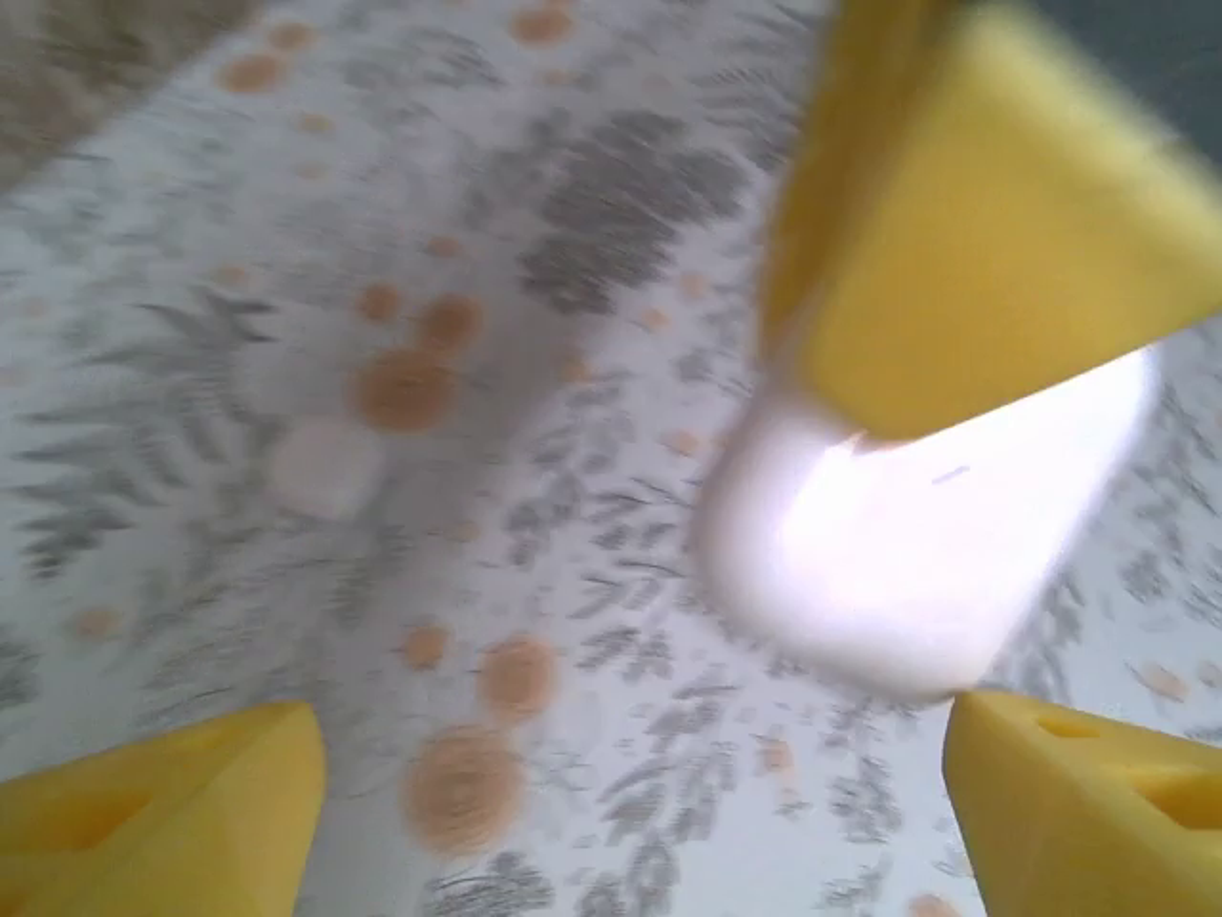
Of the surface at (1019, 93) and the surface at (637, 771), the surface at (1019, 93) is higher.
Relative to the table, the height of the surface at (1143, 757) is eight inches.
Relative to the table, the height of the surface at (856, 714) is zero inches.
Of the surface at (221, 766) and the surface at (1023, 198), the surface at (221, 766) is lower.
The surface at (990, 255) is nine inches above the table.
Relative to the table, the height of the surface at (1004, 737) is eight inches.
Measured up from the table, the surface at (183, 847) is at eight inches.
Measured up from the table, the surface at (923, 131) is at ten inches.
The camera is eleven inches above the table.
